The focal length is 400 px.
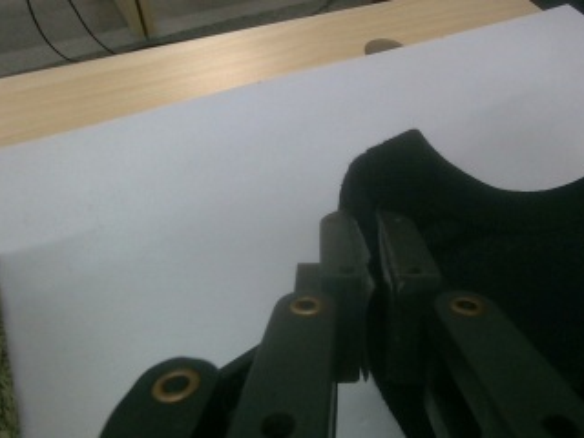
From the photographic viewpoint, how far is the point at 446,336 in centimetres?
6.3

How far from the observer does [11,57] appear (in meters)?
1.294

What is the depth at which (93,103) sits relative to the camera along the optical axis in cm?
33.3

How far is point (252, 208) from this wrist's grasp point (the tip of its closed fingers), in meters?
0.158

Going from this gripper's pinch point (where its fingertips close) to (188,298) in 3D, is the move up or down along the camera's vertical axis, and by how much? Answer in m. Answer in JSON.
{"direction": "down", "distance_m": 0.037}

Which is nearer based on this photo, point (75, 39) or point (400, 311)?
point (400, 311)

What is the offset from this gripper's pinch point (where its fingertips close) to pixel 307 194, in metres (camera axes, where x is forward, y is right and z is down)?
(0.160, -0.008, -0.024)

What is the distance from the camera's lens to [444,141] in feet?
1.014

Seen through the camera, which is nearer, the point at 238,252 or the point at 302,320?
the point at 302,320

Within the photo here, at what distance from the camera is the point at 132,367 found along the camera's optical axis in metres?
0.208

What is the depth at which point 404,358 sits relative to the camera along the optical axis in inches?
3.04

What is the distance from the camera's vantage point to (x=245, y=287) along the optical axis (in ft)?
0.767

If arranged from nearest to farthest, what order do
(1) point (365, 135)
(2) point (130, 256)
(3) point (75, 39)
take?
(2) point (130, 256) → (1) point (365, 135) → (3) point (75, 39)

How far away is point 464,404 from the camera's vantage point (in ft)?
0.199

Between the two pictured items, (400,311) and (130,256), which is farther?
(130,256)

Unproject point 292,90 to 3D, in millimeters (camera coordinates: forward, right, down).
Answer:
(327, 1, -106)

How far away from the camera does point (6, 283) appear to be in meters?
0.228

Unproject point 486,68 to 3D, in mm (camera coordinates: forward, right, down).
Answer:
(365, 187, -145)

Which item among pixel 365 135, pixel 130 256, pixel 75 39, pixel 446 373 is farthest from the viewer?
pixel 75 39

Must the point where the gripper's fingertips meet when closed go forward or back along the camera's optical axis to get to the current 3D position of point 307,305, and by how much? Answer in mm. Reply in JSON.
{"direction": "back", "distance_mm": 40}

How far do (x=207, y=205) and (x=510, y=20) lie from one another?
390mm

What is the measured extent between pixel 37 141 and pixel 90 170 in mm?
46

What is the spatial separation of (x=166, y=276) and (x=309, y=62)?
0.820ft

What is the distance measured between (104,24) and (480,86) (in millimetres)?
1429

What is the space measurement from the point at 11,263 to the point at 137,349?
0.297 ft

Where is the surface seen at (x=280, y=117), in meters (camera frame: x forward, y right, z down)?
(0.310, -0.009, -0.079)

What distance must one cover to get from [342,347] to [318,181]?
20.7 centimetres
